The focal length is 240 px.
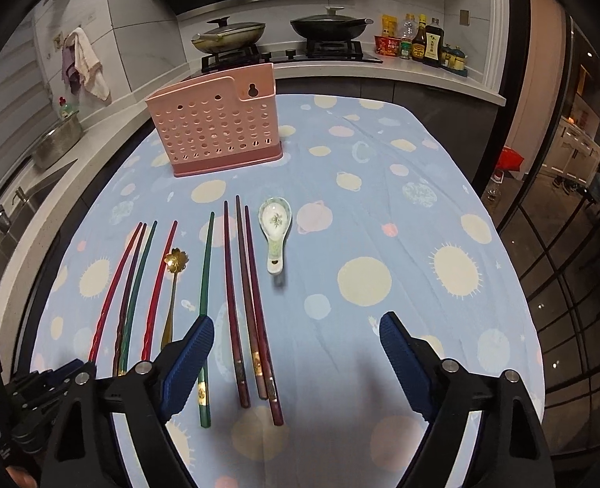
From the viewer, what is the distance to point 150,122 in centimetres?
58.5

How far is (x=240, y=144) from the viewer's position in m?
0.325

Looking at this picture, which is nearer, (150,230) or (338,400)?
(338,400)

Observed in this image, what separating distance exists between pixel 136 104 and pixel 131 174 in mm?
514

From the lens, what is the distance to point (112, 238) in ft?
0.908

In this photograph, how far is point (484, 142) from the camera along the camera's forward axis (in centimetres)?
77.7

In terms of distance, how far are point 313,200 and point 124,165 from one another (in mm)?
447

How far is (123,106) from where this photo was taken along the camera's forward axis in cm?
62.0

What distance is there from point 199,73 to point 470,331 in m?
1.127

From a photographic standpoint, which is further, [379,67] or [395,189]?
[379,67]

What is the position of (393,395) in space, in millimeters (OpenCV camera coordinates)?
(74, 117, 153)

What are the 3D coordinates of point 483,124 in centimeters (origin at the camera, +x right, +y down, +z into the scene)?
(77.0, -51.4, 70.6)

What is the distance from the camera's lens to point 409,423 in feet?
0.444

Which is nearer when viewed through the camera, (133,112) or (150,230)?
(150,230)

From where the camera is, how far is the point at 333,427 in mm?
141

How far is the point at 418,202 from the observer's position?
282mm

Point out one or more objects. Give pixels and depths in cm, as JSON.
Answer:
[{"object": "pink perforated holder", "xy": [218, 123], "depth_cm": 29.3}, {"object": "gold flower spoon", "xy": [172, 289], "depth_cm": 22.5}, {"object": "ceramic spoon", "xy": [274, 225], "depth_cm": 26.5}]

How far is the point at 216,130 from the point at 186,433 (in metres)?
0.355
